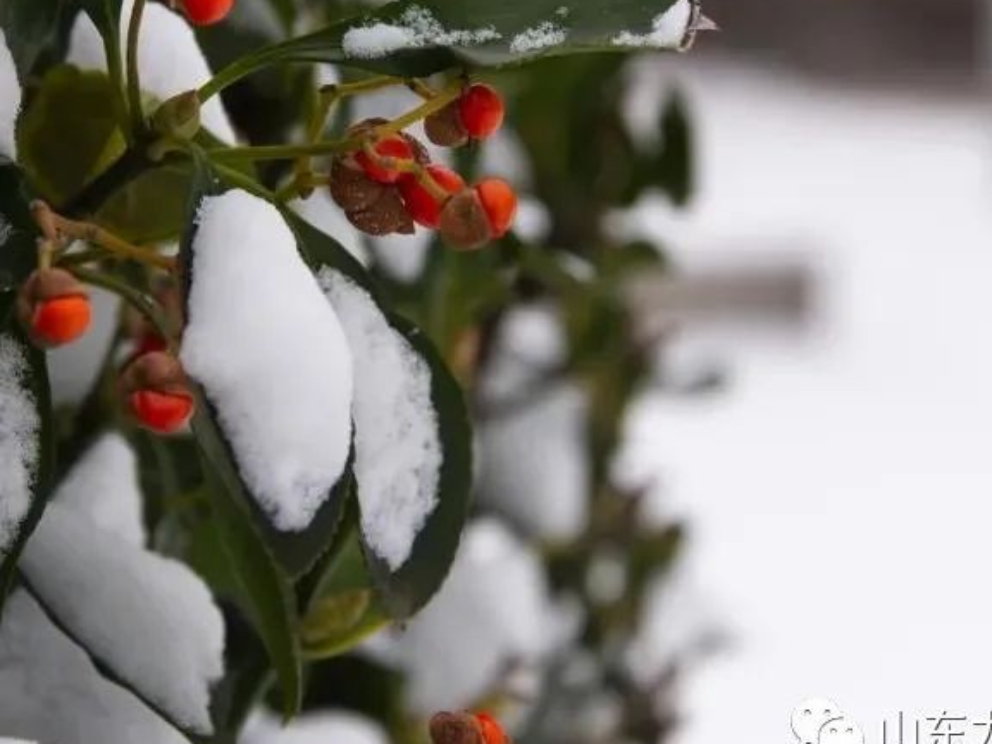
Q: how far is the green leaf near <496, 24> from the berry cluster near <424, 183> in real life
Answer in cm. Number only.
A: 2.4
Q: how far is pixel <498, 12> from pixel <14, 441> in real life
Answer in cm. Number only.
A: 8.3
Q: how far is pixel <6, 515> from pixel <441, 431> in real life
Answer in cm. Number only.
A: 5.8
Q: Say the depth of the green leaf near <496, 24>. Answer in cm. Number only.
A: 40.2
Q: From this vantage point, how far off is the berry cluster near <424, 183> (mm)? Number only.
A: 413
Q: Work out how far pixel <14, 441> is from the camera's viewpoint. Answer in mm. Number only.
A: 418
